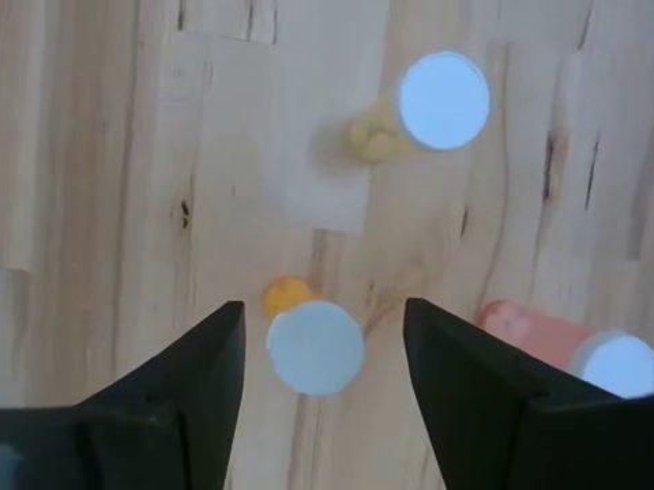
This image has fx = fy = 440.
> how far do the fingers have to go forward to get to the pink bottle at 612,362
2.2 centimeters
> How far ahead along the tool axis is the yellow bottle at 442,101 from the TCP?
3.4 centimeters
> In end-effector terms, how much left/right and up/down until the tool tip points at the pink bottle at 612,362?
9.8 centimeters right / 2.8 centimeters down
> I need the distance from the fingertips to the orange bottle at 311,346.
1.9 centimeters
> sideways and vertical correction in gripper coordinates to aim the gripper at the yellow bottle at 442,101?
3.7 centimeters right / 5.1 centimeters up
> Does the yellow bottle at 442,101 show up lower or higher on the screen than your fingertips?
higher
